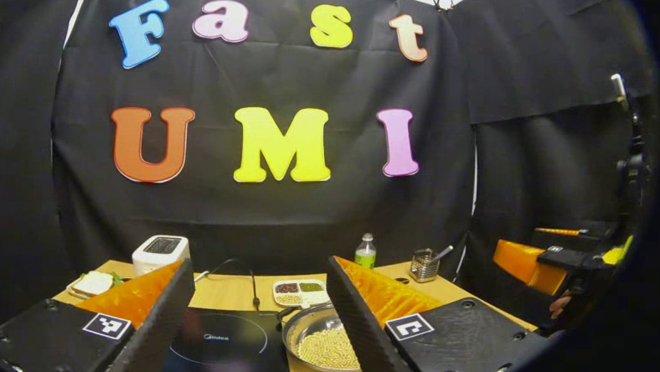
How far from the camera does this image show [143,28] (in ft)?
2.21

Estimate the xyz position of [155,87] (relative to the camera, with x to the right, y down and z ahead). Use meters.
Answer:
(-0.612, -0.388, 0.738)

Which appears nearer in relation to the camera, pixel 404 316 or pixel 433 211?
pixel 404 316

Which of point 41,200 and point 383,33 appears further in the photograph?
point 383,33

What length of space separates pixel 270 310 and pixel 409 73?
1087mm

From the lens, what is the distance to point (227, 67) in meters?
0.81

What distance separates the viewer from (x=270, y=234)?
91.9 centimetres

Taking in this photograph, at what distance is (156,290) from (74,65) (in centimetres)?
113.9

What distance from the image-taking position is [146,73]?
715 mm

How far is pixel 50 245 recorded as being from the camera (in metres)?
0.52

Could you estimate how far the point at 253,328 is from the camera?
486 mm

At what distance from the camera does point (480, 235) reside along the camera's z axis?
1.01m

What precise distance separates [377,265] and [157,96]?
1100 mm

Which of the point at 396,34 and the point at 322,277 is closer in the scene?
the point at 322,277

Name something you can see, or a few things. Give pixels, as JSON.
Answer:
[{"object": "induction cooktop", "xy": [228, 355]}]

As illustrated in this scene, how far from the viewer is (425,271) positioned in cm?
76.1

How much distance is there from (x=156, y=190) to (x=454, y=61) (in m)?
1.40

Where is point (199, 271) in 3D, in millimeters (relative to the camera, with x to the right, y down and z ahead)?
(-447, 376, 848)
